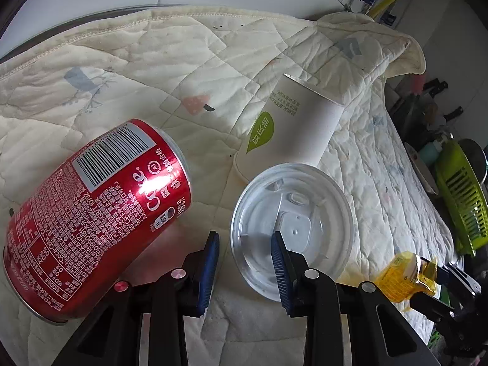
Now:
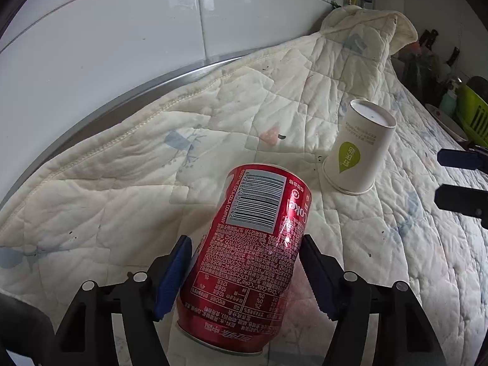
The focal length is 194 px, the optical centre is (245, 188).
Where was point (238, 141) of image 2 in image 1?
[153, 98]
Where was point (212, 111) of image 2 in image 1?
[129, 56]
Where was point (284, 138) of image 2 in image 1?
[211, 110]
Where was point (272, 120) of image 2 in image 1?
[205, 87]
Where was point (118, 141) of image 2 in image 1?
[21, 68]
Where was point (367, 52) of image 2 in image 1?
[358, 59]
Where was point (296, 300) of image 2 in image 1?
hidden
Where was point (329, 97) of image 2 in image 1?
hidden
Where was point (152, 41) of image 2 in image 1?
out of view
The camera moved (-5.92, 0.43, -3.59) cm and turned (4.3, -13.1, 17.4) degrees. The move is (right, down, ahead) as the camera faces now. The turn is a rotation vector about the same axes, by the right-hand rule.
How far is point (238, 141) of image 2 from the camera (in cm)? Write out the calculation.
In image 1: (153, 98)
Lens distortion: too large to triangulate
Estimated depth ≈ 20.7 cm
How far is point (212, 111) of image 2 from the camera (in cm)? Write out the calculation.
In image 1: (129, 56)
Lens distortion: too large to triangulate
Estimated depth ≈ 16.8 cm
